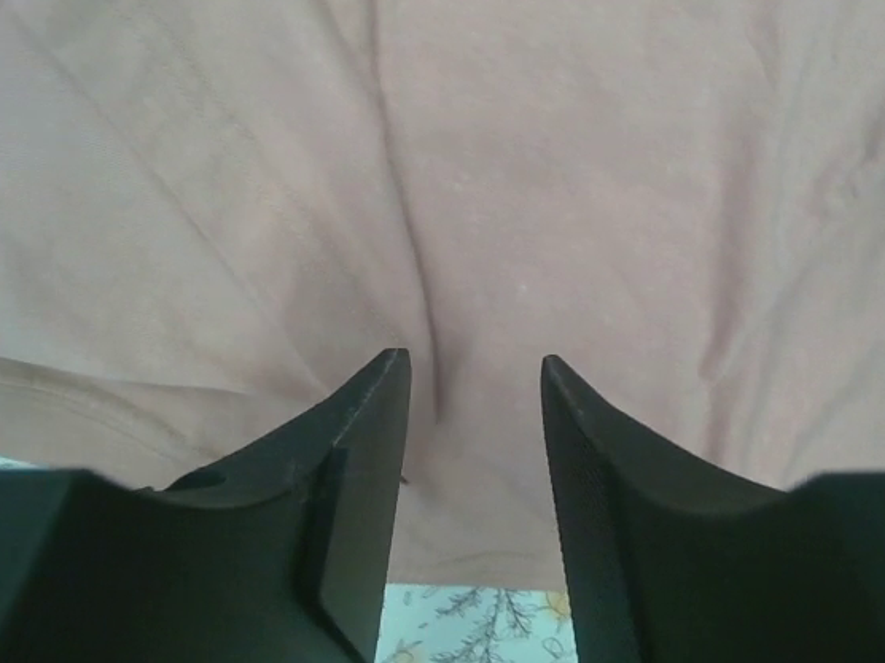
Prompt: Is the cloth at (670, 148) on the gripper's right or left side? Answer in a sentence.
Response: Compared with the jaws, the cloth at (670, 148) is off to the right.

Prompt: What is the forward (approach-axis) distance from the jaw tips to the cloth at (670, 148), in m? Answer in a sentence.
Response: Moving straight along its axis, the tool tip reaches the level of the cloth at (670, 148) after 0.077m.

